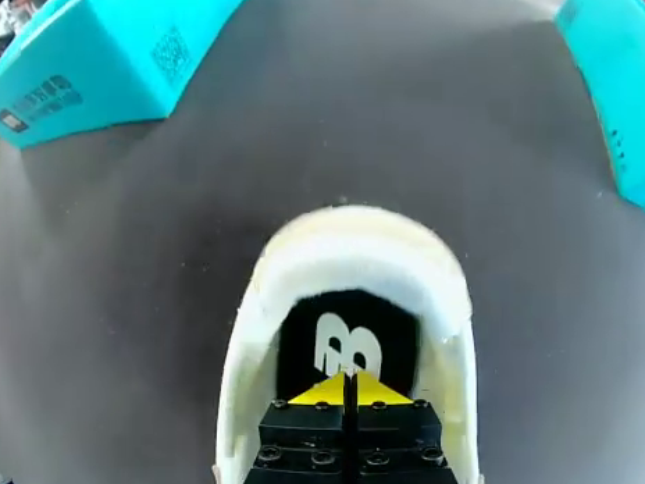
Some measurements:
the dark insole at pixel (346, 335) camera distance: 0.114 m
sensor-to-point (531, 273) distance: 0.160 m
sensor-to-point (371, 390) distance: 0.090 m
point (163, 73) z-depth: 0.178 m
camera-to-point (139, 241) distance: 0.187 m
estimated depth of point (506, 359): 0.149 m
distance between point (391, 79) and the dark insole at pixel (346, 335): 0.193 m
dist point (506, 359) to point (371, 390): 0.119 m
